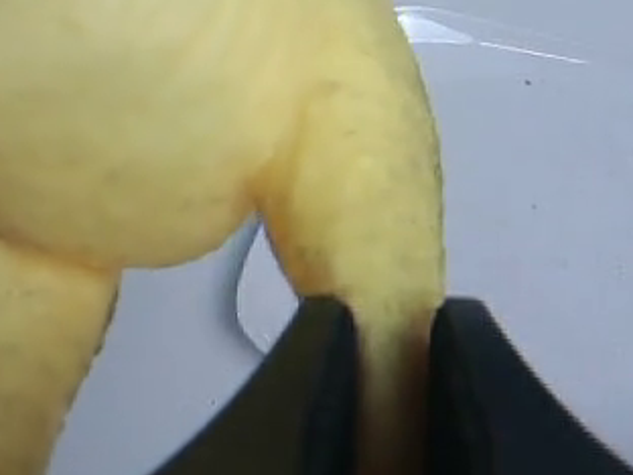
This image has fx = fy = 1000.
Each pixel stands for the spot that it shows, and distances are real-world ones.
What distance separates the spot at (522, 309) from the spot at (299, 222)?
I get 379 mm.

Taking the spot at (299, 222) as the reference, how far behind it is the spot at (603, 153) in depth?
Around 405 mm deeper.

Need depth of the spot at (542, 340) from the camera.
Roughly 478 mm.

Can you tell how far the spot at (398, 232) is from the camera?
Roughly 122 mm from the viewpoint.

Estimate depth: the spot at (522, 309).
I'd estimate 487 mm.

